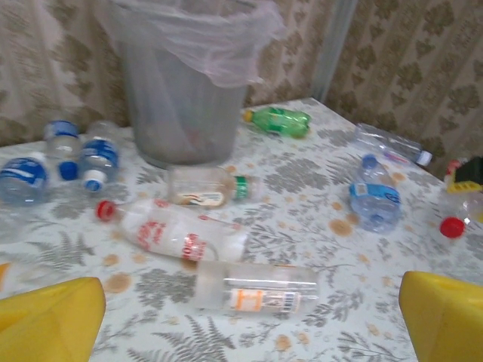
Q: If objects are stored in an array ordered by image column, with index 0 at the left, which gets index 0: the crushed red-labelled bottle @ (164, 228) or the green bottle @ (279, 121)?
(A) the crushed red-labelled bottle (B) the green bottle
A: (A) the crushed red-labelled bottle
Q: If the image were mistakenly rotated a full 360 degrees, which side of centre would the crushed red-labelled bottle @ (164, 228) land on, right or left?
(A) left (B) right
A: (A) left
